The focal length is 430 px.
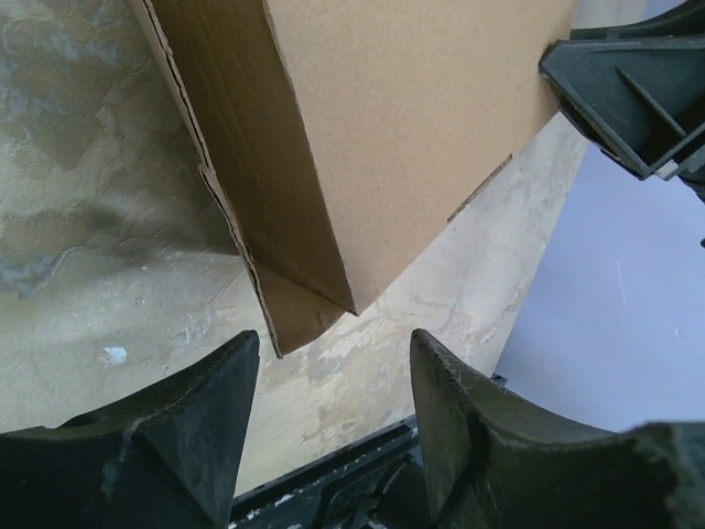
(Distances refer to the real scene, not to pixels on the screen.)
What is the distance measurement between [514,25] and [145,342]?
19.4 centimetres

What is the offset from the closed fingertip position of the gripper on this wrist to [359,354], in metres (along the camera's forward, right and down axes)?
(0.152, 0.009, 0.035)

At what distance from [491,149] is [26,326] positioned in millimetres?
188

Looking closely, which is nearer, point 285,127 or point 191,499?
point 191,499

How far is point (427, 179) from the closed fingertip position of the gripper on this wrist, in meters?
0.07

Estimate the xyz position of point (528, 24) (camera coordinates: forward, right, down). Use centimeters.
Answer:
(17.9, 7.2, -10.3)

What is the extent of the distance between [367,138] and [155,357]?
12.4cm

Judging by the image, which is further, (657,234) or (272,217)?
(657,234)

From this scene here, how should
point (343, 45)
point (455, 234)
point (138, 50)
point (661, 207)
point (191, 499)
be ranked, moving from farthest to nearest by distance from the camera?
point (661, 207), point (455, 234), point (138, 50), point (343, 45), point (191, 499)

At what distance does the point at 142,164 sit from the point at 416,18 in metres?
0.10

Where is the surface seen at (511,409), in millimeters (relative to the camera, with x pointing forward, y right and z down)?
(80, 29, 26)

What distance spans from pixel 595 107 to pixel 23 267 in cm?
24.9

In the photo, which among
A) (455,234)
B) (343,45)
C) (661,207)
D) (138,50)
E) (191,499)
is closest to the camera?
(191,499)

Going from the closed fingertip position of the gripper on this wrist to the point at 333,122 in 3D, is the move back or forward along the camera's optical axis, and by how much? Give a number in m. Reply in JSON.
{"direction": "back", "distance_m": 0.034}

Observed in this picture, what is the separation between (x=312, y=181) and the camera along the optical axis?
11.9 centimetres

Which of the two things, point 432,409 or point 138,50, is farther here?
point 138,50

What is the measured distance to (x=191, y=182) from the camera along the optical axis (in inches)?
6.25

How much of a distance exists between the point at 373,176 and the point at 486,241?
0.29m

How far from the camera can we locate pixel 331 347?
0.888ft

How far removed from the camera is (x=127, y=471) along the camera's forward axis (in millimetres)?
60

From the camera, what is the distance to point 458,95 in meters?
0.16

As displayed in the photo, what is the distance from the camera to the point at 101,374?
160 mm

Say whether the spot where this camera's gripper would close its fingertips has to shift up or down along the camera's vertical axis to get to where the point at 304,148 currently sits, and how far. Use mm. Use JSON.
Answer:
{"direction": "up", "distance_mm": 56}

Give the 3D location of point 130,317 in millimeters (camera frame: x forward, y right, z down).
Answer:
(160, -86, 19)

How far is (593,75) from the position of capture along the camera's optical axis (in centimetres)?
20.6

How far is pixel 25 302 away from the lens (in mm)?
132

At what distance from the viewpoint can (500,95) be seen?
0.18 m
